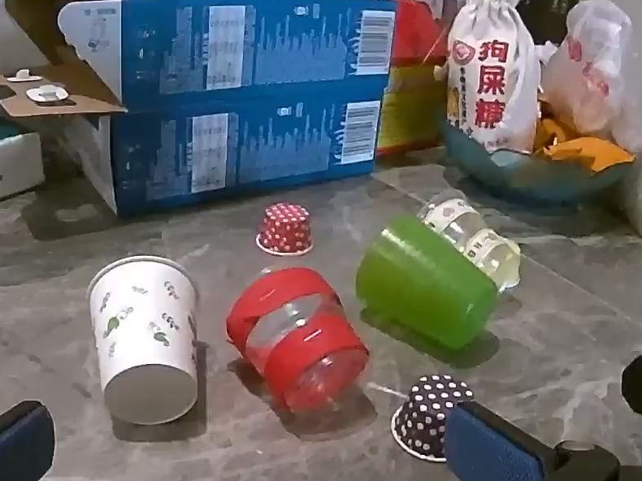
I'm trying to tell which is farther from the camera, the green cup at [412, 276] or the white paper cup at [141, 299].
green cup

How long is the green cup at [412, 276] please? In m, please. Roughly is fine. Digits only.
0.10

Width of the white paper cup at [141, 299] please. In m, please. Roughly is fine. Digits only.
0.06

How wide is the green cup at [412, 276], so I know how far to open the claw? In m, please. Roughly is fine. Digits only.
0.06

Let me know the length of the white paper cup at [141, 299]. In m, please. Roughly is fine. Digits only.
0.10

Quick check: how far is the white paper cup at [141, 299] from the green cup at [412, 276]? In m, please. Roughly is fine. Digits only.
0.18

